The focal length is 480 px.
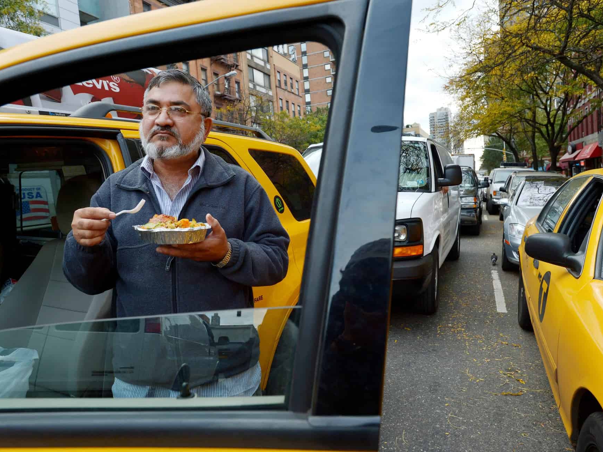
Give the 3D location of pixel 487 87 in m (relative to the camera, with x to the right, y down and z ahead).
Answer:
(7.94, -5.94, 20.44)

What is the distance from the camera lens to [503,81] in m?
19.1

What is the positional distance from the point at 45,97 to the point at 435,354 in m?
3.90

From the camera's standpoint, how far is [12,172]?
10.5ft

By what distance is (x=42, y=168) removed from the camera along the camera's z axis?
3088mm

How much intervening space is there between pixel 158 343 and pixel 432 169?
544cm

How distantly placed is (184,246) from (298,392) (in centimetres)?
67

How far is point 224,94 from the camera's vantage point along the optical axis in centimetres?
290

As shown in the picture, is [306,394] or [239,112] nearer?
[306,394]

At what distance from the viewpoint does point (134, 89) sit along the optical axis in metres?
3.07

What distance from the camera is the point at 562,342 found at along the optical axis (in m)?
2.58

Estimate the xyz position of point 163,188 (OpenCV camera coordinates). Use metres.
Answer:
(-0.53, -0.15, 1.83)

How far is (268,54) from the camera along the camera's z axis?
1283 mm

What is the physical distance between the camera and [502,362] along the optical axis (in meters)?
4.33

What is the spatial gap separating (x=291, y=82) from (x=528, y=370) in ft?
12.4

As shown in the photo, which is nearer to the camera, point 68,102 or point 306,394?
point 306,394

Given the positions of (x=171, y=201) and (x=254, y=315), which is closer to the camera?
(x=254, y=315)

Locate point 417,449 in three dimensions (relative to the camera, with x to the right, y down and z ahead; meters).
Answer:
(0.74, 1.42, 3.02)

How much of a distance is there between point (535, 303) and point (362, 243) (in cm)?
331

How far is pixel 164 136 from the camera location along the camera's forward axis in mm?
1707

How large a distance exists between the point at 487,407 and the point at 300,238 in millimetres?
1946

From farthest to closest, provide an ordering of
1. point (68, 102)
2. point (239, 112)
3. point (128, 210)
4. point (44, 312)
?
point (239, 112)
point (68, 102)
point (44, 312)
point (128, 210)

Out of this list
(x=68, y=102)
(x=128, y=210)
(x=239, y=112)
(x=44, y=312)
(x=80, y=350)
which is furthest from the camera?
(x=239, y=112)
